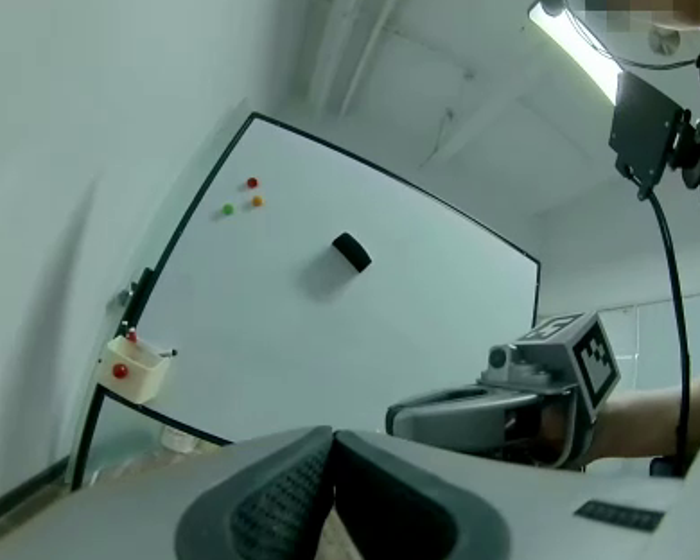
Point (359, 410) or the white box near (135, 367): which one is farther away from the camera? point (359, 410)
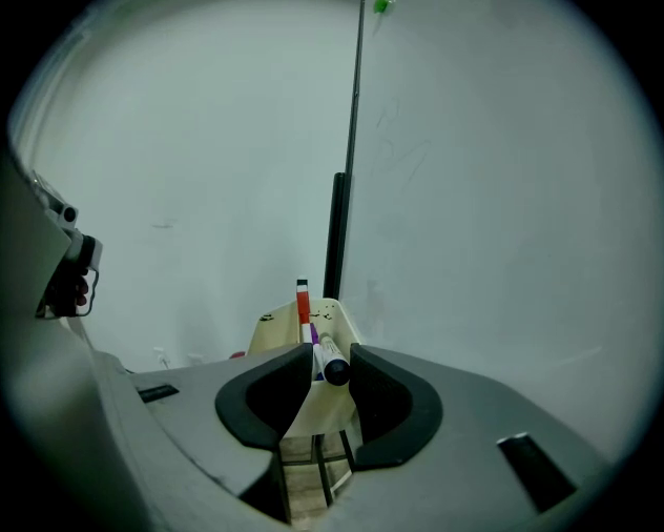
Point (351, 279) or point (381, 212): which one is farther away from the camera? point (351, 279)
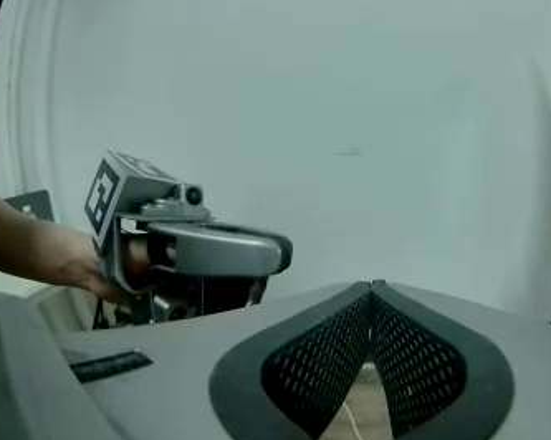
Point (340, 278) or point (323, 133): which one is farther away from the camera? point (340, 278)
